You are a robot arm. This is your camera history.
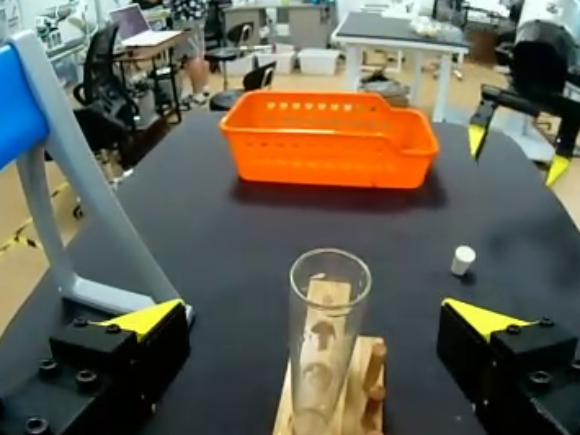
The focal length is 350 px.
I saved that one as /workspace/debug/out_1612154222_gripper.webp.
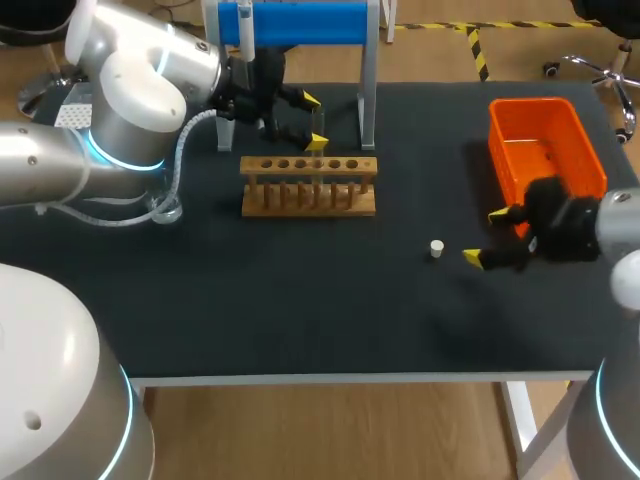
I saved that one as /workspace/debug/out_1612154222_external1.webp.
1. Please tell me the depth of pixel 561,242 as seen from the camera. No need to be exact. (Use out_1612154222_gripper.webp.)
36 cm.
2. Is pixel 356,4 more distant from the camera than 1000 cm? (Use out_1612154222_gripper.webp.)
No.
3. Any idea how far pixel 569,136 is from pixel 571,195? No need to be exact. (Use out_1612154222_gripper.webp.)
198 cm.
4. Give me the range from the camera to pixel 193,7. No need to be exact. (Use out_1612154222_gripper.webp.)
211 cm.
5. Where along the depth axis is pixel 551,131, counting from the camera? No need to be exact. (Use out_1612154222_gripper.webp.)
229 cm.
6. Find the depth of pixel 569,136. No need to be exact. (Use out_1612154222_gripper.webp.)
27 cm.
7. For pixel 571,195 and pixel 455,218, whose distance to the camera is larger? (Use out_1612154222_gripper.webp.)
Pixel 571,195.
